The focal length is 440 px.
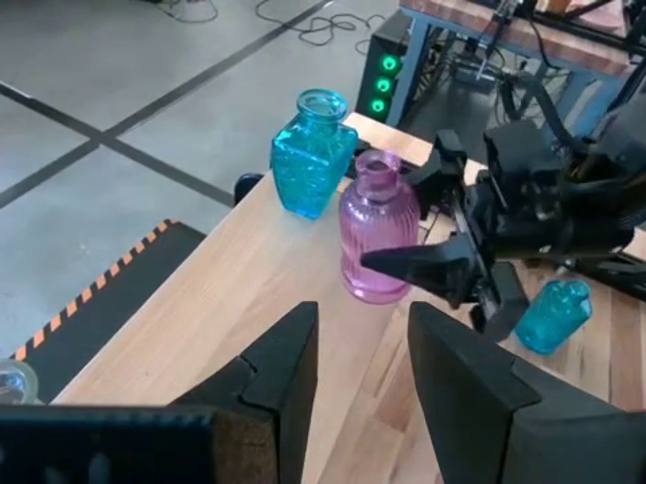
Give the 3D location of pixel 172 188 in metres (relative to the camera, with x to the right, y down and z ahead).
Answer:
(-0.656, -0.232, 1.919)

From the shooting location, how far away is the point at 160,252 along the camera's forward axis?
1.662 metres

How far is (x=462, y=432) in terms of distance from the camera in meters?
0.075

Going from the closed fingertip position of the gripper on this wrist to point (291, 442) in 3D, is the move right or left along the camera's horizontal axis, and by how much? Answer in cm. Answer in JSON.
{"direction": "left", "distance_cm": 1.7}

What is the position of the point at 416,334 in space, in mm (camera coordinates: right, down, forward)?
(21, 21, 99)

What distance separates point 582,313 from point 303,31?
10.326 feet

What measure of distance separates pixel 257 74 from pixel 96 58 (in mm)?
926

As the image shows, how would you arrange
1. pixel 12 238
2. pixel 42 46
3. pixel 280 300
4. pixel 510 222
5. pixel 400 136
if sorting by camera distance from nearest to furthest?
pixel 510 222, pixel 280 300, pixel 400 136, pixel 12 238, pixel 42 46

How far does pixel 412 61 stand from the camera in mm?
1640

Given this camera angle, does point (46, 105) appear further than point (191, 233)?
Yes

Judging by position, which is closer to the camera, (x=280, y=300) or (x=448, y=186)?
(x=448, y=186)

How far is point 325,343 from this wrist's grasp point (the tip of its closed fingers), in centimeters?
27.7

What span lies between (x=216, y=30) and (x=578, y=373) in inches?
122.14

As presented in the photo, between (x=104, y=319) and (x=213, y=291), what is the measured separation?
4.035 feet

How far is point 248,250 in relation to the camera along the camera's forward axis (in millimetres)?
433

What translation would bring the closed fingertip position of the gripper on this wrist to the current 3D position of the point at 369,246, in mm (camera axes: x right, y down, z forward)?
(22, -17, 206)

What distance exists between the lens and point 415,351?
10.0 cm

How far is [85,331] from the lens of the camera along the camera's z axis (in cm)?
139.9

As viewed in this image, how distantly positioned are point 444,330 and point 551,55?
5.492ft

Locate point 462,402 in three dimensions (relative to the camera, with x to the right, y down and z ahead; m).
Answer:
(0.024, 0.028, 0.075)

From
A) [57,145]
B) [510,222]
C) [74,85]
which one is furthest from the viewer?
[74,85]

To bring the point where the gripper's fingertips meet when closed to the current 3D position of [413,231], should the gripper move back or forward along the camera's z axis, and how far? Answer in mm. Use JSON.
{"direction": "forward", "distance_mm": 204}

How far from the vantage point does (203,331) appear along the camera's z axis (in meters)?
0.369

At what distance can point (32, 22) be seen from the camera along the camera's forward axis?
2.704 m

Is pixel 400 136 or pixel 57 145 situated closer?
pixel 400 136

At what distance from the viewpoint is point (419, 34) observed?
62.98 inches

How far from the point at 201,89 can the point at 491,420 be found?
8.753 feet
